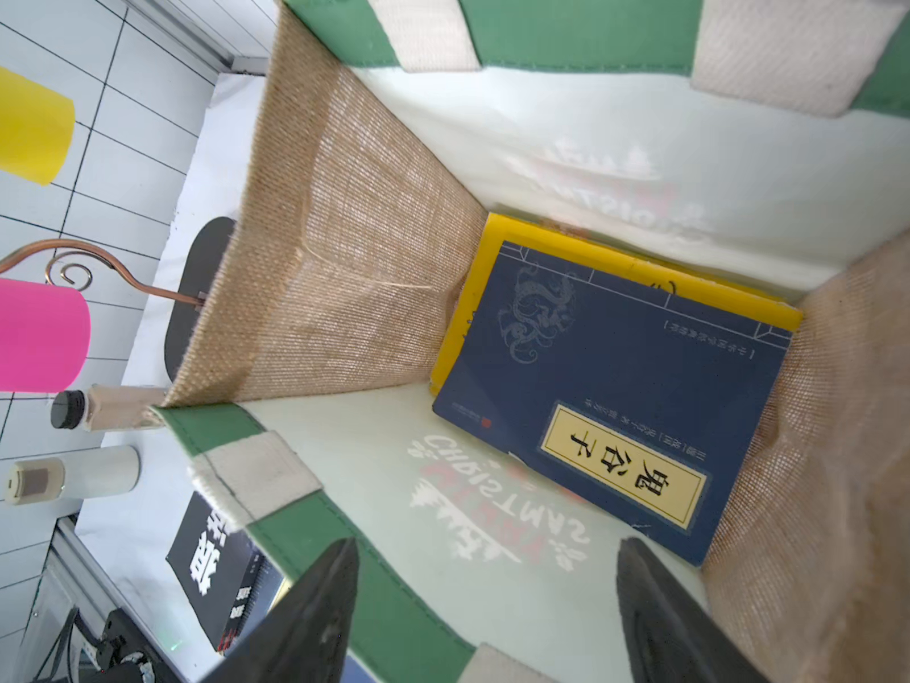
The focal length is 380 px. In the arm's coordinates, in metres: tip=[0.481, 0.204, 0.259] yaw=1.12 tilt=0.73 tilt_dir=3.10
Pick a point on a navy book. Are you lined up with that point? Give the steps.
Navy book: at (604, 385)
Where the gripper would land, going straight down: (574, 475)
Offset right in the picture: about 0.022 m
Offset up in the picture: about 0.054 m
Picture right, in the arm's axes = (cos(yaw), sin(yaw)) = (cos(1.12), sin(1.12)) = (0.436, 0.900)
Picture up, in the arm's axes = (-sin(yaw), cos(yaw)) = (-0.900, 0.436)
Move = offset right * picture right + offset up * picture up = 0.022 * (0.436, 0.900) + 0.054 * (-0.900, 0.436) = (-0.039, 0.043) m
Goal = tip + move = (0.481, 0.204) + (-0.039, 0.043) = (0.442, 0.247) m
Distance to move = sqrt((-0.039)^2 + 0.043^2) = 0.058 m
Lined up (within 0.02 m)? 0.058 >= 0.02, so no
